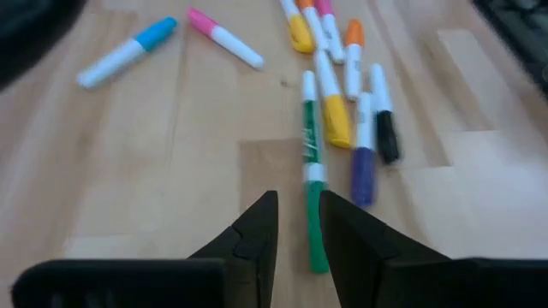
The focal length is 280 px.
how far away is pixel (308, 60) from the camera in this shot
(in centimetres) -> 21.8cm.
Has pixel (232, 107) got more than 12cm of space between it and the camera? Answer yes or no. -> Yes.
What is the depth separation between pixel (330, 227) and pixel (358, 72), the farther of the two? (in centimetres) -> 11.0cm.
